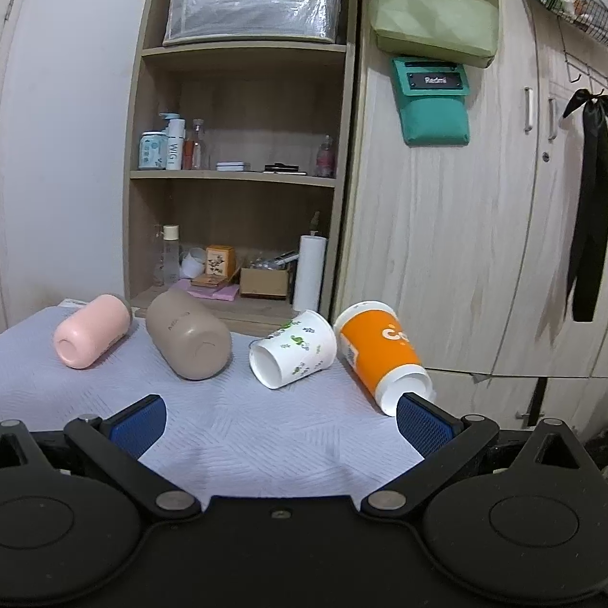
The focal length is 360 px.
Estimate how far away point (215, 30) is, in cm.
57.7
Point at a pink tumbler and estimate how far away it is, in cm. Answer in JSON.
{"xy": [95, 326], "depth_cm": 37.5}
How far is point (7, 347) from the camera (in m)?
0.38
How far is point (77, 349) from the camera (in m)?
0.35
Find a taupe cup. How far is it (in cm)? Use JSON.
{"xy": [192, 339], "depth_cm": 35.8}
